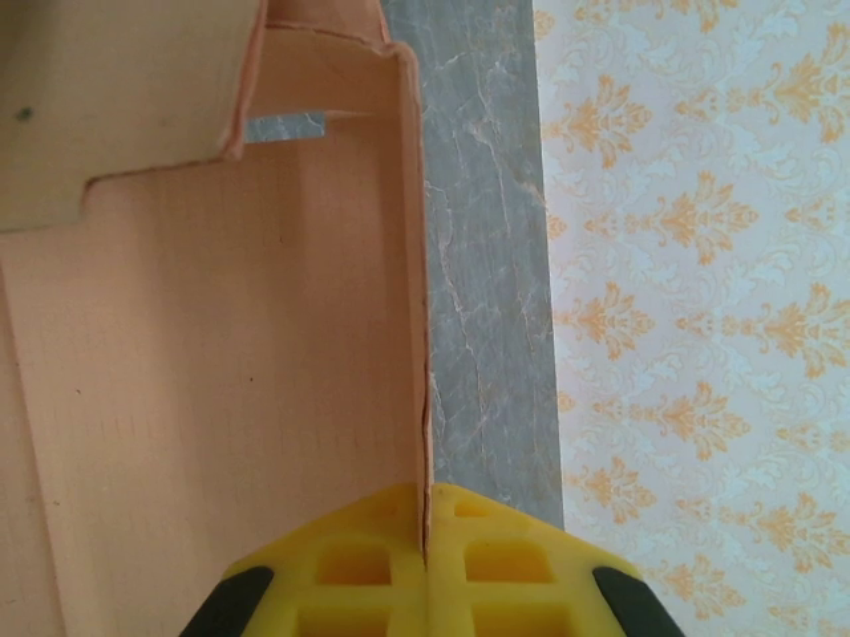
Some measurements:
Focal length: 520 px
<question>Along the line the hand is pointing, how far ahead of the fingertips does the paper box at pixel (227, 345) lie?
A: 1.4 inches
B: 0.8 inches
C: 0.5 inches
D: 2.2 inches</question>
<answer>A</answer>
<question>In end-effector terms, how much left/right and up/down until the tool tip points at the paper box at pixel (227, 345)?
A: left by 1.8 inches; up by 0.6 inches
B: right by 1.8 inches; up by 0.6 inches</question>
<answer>A</answer>
